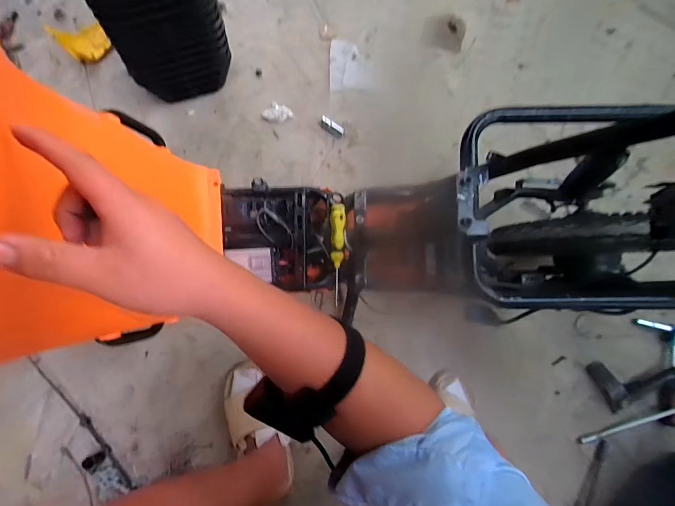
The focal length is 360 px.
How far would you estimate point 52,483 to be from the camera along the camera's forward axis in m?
0.785

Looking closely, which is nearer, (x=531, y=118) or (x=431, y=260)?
(x=531, y=118)

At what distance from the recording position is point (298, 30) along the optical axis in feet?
3.933

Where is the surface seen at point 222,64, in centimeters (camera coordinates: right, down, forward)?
(-31.5, -51.6, 97.0)

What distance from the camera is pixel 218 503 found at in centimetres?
47.7

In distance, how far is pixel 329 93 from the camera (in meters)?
1.142

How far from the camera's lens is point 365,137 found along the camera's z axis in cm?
112.2

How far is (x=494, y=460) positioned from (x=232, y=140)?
102.4 cm

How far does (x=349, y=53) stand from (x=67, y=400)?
49.45 inches

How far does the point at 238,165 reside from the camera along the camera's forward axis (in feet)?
3.425

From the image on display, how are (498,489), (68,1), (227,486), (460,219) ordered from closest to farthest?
(498,489) < (460,219) < (227,486) < (68,1)

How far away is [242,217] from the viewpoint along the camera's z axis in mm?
733

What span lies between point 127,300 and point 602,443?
3.904ft

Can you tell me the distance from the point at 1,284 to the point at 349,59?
1.184 metres

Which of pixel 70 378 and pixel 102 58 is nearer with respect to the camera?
pixel 70 378

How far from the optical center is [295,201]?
73.3 centimetres

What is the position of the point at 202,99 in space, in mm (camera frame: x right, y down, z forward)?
(-417, -475, 1102)

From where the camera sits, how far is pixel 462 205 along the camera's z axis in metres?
0.360

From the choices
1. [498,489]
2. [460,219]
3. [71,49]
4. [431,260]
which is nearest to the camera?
[498,489]

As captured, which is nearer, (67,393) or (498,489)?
(498,489)

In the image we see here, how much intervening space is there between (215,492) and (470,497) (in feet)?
1.256

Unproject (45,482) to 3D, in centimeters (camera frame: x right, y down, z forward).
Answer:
(-64.4, 50.7, 78.5)

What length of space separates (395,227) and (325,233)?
19.9cm
